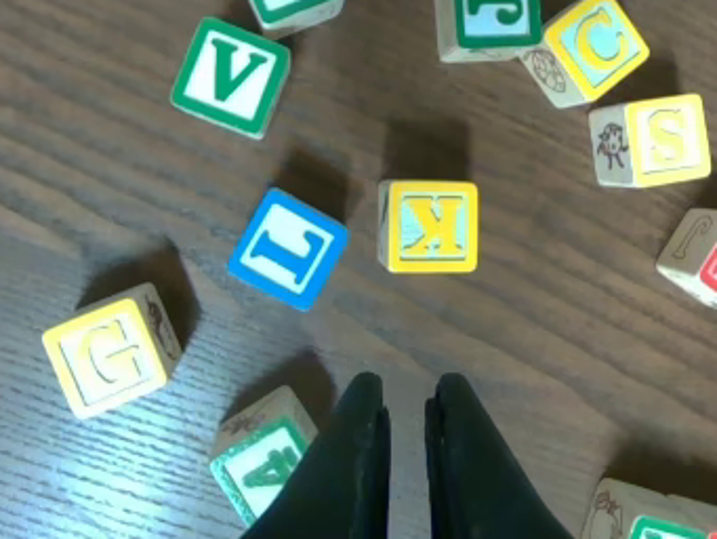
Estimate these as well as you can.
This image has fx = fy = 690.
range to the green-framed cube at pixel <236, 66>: 22 cm
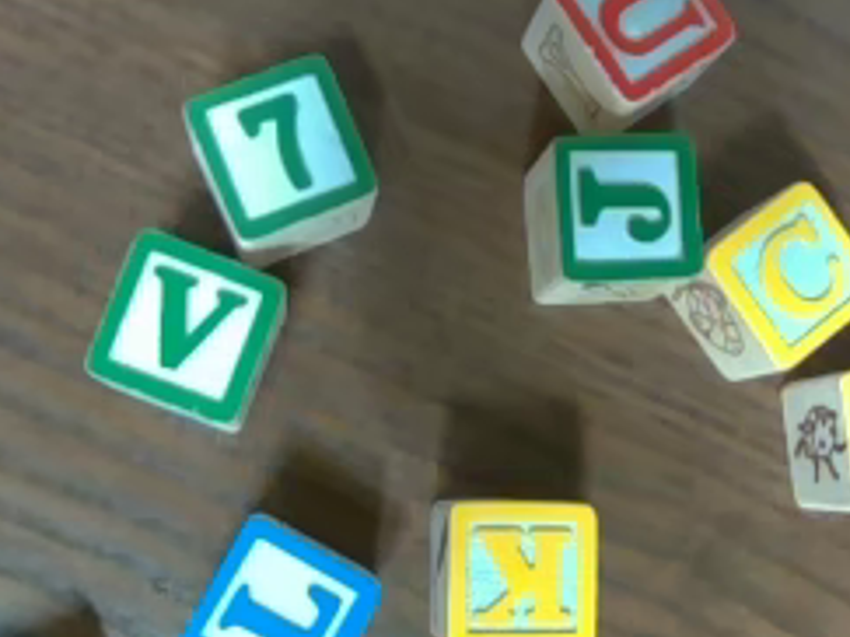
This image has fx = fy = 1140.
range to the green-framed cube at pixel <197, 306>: 22 cm
